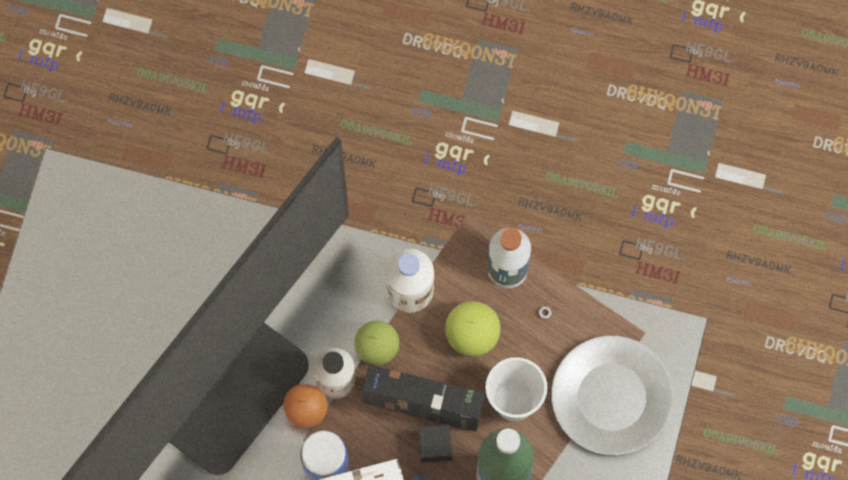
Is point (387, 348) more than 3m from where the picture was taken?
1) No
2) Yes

2

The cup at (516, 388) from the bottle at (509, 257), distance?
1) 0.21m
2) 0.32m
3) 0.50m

1

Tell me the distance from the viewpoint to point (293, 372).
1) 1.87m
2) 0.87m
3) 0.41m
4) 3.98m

4

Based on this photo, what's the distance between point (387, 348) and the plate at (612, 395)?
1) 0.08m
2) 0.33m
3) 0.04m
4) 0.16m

2

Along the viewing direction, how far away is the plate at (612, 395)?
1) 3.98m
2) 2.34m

1

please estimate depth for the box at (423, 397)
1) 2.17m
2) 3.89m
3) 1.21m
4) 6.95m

2

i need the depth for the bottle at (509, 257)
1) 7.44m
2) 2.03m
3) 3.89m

3

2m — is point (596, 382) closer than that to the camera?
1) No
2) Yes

1

